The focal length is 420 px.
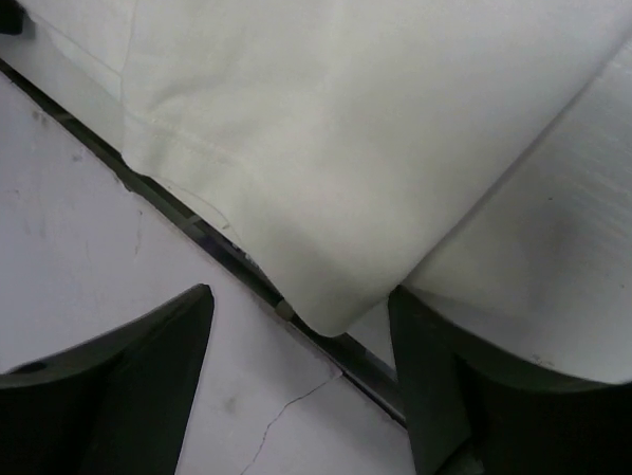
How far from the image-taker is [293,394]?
18.9 centimetres

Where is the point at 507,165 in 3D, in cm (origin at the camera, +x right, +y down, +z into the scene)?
(5.2, -1.9, 11.1)

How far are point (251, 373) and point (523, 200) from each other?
0.145 metres

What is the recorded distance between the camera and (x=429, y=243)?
0.128 metres

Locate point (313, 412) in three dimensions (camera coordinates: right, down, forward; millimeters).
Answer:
(-1, 80, 187)

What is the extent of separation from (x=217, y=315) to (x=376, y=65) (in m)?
0.132

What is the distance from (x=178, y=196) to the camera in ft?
0.614

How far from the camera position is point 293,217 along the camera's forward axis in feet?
0.510

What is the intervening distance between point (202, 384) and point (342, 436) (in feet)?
0.284

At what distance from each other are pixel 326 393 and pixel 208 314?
62 mm

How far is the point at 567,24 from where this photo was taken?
0.313 ft

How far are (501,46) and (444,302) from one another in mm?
77

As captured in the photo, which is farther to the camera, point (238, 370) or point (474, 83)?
point (238, 370)

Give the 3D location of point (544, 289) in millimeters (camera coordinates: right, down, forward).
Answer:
(66, 15, 118)

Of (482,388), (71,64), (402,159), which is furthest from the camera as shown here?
(71,64)

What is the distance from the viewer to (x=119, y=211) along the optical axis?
206 millimetres

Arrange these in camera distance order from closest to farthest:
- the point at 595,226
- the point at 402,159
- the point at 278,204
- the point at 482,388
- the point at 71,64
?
the point at 482,388 < the point at 595,226 < the point at 402,159 < the point at 278,204 < the point at 71,64

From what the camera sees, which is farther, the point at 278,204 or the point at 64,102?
the point at 64,102

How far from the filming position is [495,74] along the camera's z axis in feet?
0.348

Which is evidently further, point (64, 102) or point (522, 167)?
point (64, 102)

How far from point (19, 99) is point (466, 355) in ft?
0.807

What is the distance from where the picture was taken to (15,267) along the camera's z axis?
0.298 meters

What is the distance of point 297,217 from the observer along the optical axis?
155mm
